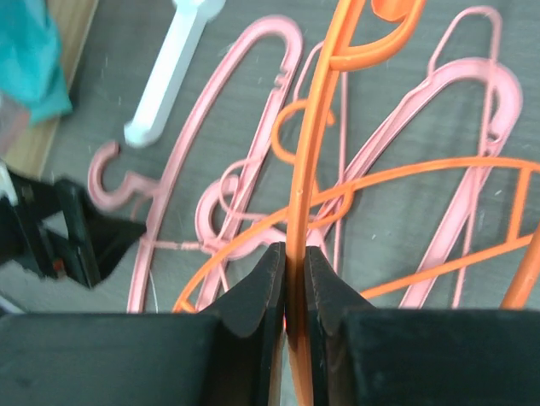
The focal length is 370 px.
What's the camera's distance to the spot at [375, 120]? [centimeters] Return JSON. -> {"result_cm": 32.4}
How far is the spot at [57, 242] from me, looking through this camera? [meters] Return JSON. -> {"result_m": 0.311}
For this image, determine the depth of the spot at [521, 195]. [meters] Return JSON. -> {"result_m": 0.260}
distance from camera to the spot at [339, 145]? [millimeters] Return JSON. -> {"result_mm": 333}
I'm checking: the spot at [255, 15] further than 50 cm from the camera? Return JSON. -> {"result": false}
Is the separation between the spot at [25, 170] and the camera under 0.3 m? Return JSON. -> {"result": false}
